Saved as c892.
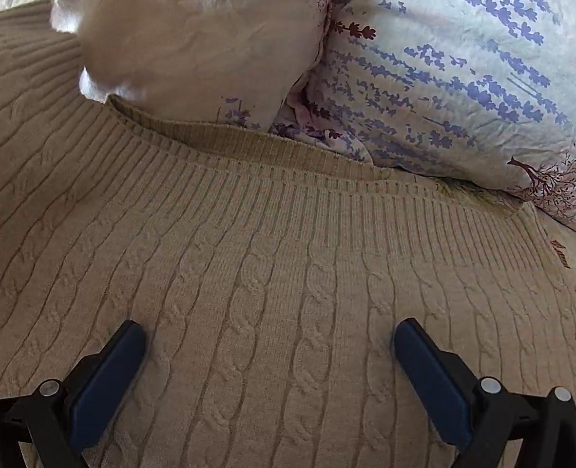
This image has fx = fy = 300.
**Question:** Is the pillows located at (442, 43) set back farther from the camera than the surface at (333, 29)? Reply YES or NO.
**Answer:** NO.

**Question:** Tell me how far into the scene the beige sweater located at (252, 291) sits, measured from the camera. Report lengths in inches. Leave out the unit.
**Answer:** 4.5

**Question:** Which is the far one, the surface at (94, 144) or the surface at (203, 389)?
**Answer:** surface at (94, 144)

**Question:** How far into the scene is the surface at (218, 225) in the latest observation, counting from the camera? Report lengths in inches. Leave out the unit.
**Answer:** 5.3

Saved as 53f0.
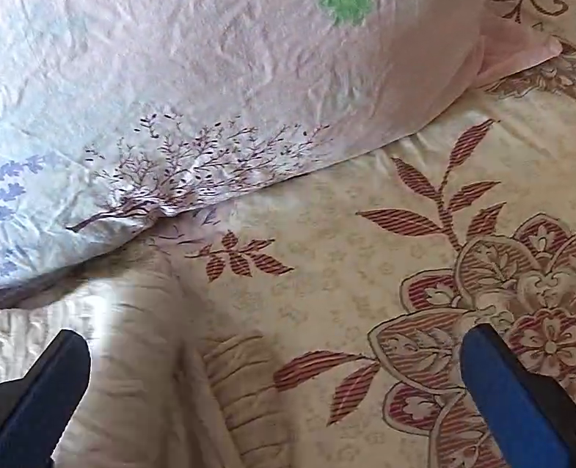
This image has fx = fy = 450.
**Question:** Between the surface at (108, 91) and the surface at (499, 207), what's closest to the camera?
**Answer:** surface at (108, 91)

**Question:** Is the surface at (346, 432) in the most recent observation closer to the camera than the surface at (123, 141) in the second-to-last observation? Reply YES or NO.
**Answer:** NO.

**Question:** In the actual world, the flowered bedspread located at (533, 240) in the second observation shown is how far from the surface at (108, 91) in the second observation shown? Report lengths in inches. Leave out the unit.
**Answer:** 7.7

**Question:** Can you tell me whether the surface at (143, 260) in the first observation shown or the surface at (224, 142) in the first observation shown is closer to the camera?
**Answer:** surface at (143, 260) in the first observation shown

